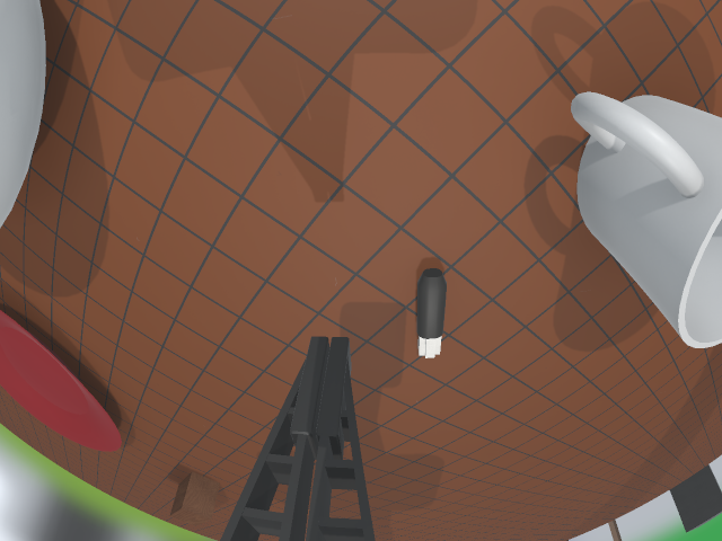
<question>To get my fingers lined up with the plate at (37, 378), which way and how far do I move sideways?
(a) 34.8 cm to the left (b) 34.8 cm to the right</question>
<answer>(a)</answer>
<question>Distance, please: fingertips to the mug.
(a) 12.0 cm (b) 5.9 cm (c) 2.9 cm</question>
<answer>(a)</answer>
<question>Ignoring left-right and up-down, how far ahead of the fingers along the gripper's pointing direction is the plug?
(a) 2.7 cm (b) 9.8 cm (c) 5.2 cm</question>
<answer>(c)</answer>
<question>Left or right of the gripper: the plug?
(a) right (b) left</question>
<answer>(a)</answer>
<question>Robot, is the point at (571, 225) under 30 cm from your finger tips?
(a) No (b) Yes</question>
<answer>(b)</answer>
